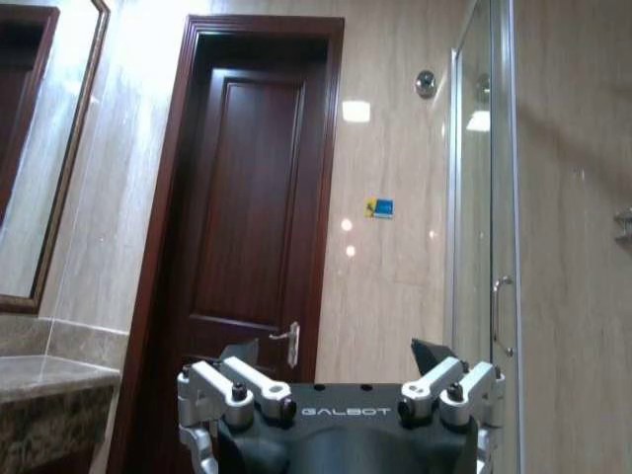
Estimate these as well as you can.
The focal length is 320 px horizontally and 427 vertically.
- pixel [438, 223] camera depth: 1.4 m
- pixel [30, 236] depth from viewpoint: 1.5 m
- 3D dist pixel [30, 236] to pixel [191, 200]: 0.8 m
- range to pixel [191, 200]: 1.6 m
- more distant of pixel [205, 30] / pixel [355, 314]: Pixel [205, 30]
- real distance pixel [93, 312] to pixel [355, 314]: 1.2 m
- dist pixel [553, 116] to pixel [438, 223]: 0.6 m
